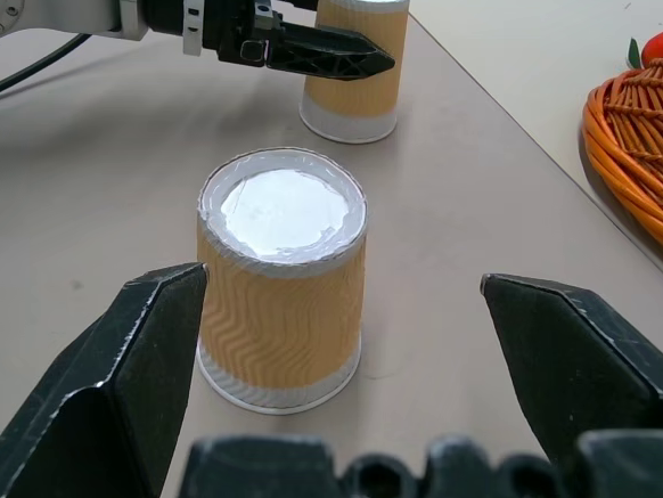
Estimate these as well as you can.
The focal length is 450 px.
So how far away from us is the spot at pixel 532,290 in this picture?
0.085 m
Find the depth of the spot at pixel 217,41.
0.251 m
Report the depth value at the spot at pixel 23,98.
0.295 m
Between the spot at pixel 82,300 and the spot at pixel 412,312, what's the distance?
0.157 m
the spot at pixel 412,312 further from lens than the spot at pixel 264,238
True or false?
true
